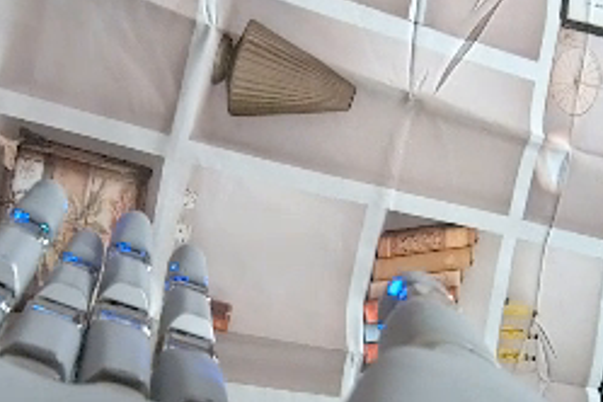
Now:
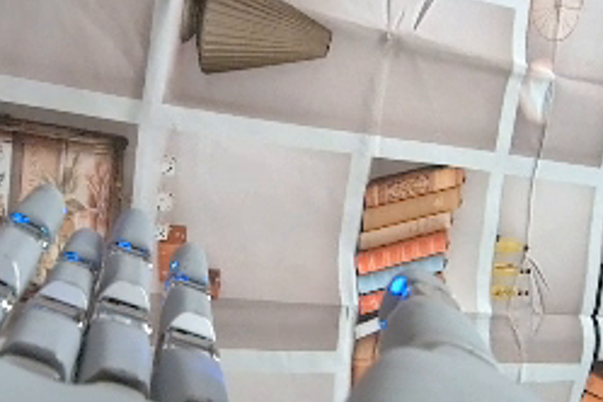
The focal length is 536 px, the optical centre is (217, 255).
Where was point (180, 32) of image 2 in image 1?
[211, 75]
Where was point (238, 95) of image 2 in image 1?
[262, 139]
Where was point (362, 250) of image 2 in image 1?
[371, 299]
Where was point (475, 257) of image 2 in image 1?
[484, 318]
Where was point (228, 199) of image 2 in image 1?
[245, 237]
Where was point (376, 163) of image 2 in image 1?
[391, 216]
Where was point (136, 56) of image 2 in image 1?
[169, 94]
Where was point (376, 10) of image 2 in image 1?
[400, 71]
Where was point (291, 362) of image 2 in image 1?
out of view
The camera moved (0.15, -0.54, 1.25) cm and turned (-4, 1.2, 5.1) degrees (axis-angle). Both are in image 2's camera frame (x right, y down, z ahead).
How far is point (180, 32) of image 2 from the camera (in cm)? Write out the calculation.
In image 1: (211, 75)
Lens distortion: small, but non-square pixels can throw off triangulation
Estimated depth ≈ 43.7 cm
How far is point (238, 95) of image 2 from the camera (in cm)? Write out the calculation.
In image 1: (262, 139)
Lens distortion: small, but non-square pixels can throw off triangulation
Estimated depth ≈ 46.4 cm
